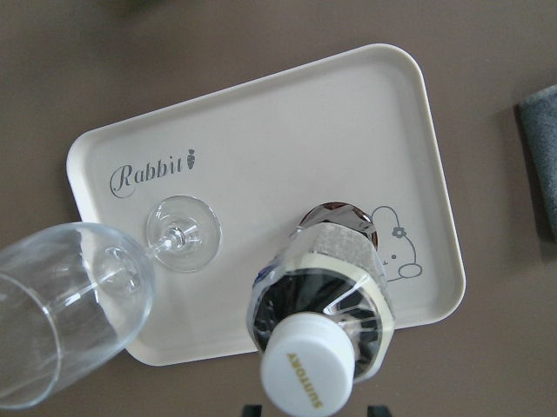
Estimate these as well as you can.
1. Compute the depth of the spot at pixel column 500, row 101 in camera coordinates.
Looks like 11.7 in.
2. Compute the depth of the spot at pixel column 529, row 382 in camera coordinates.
Looks like 12.8 in.
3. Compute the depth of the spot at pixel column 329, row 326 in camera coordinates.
Looks like 5.6 in.
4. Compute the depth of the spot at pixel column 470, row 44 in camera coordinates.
Looks like 11.5 in.
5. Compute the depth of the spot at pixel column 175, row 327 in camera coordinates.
Looks like 14.8 in.
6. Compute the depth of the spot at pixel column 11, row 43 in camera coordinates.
Looks like 14.1 in.
